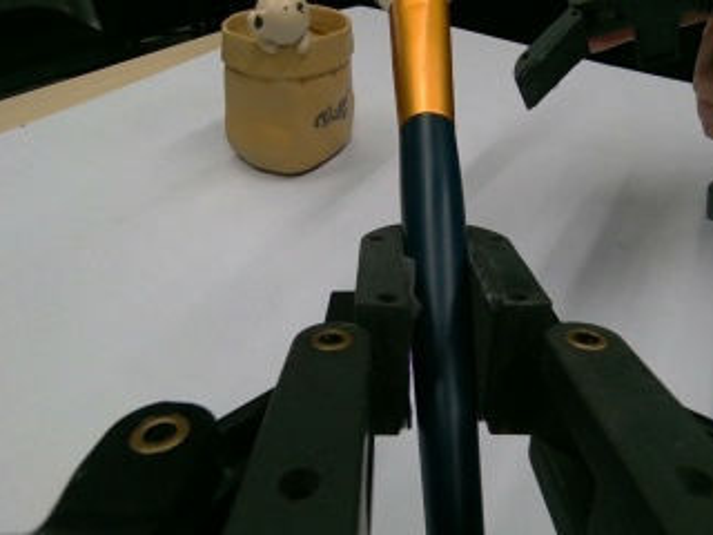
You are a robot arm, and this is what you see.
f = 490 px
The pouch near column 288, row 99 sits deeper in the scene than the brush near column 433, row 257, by 181 millimeters.
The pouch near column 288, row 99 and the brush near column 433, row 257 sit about 209 millimeters from each other.
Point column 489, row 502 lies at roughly 160 millimeters from the camera.
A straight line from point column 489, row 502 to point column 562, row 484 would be 104 millimeters long.
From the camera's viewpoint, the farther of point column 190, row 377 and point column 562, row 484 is point column 190, row 377.
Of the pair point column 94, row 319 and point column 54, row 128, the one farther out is point column 54, row 128.
